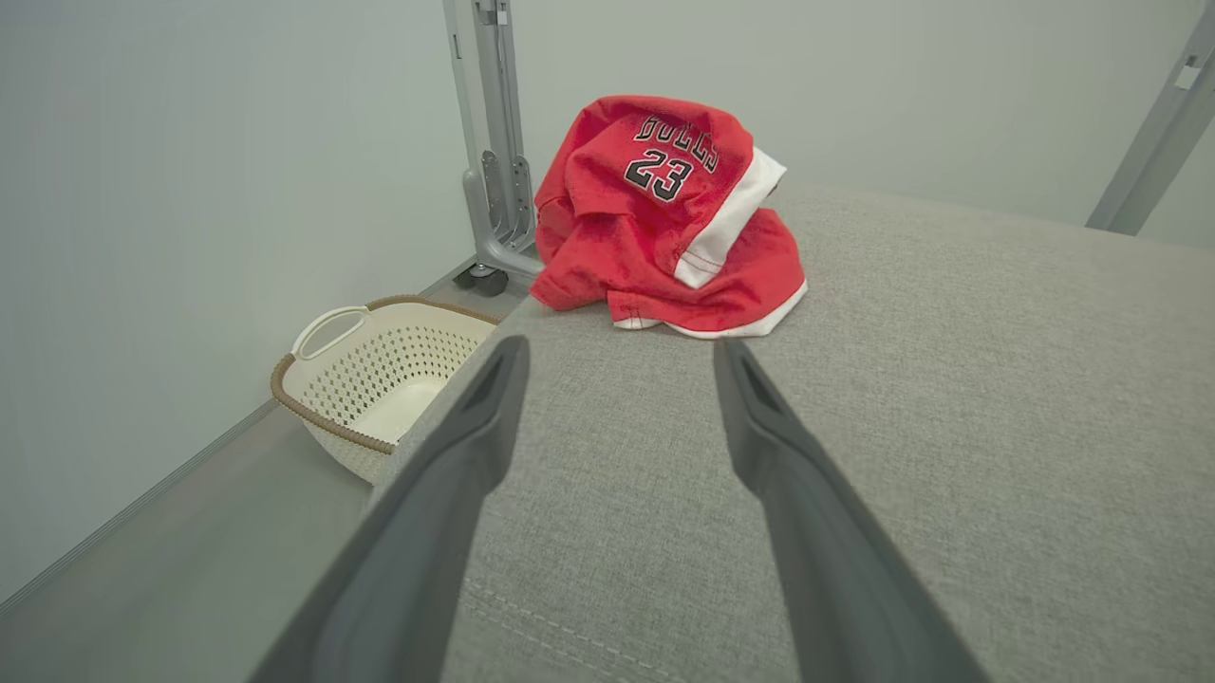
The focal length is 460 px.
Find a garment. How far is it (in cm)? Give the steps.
Location: (660, 240)
Endpoints: (537, 200), (786, 230)
Span in pixels = √((786 − 537)² + (230 − 200)²) = 251 px
Real span ≈ 16.9 cm
Depth = focal length × real span ÷ span in pixels = 460 × 16.9 ÷ 251 = 31.0 cm
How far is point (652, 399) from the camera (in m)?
0.24
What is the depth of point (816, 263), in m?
0.33
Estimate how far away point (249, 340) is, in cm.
56.3
